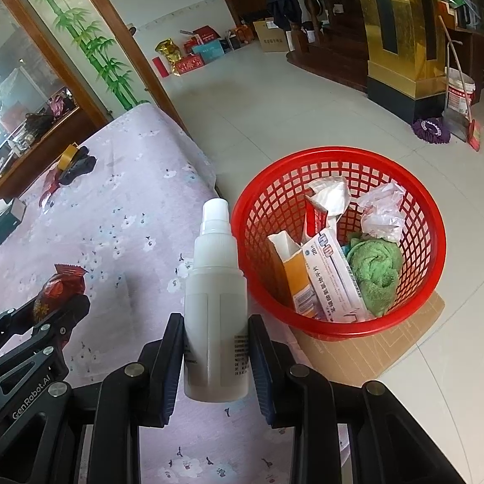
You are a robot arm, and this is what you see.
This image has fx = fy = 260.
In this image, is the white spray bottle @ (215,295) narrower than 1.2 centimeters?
No
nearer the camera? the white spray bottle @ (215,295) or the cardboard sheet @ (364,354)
The white spray bottle is closer to the camera.
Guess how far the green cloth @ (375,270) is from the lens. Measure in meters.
0.231 meters, roughly.
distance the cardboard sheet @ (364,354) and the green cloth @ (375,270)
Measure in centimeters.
Estimated: 13.8 centimeters.
